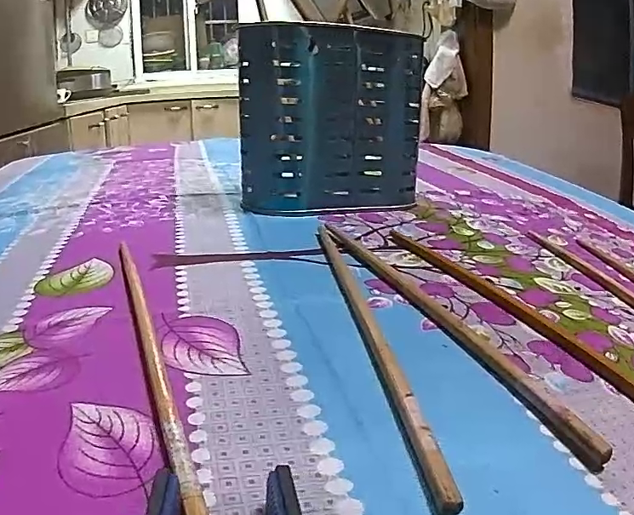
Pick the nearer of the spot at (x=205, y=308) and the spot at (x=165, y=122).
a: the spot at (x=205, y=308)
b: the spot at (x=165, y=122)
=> a: the spot at (x=205, y=308)
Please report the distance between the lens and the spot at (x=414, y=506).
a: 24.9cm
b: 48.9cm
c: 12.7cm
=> c: 12.7cm
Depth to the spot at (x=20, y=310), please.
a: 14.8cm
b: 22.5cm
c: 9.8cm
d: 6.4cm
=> b: 22.5cm
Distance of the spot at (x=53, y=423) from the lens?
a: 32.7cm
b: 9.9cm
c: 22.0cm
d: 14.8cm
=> d: 14.8cm
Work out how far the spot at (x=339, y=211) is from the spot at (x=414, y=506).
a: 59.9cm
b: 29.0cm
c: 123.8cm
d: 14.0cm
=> b: 29.0cm
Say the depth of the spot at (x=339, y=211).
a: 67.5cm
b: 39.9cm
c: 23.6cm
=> b: 39.9cm
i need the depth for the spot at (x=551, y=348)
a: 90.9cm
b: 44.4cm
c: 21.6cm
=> c: 21.6cm
